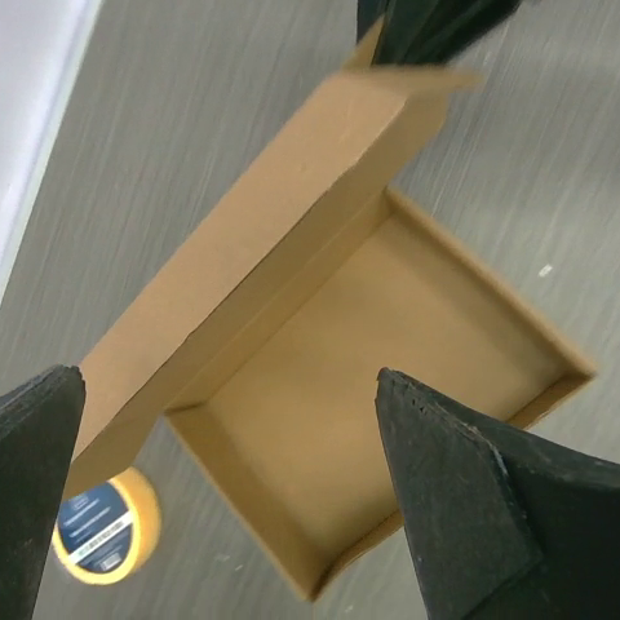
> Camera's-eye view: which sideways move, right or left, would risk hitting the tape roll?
left
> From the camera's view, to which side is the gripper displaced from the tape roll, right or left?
right
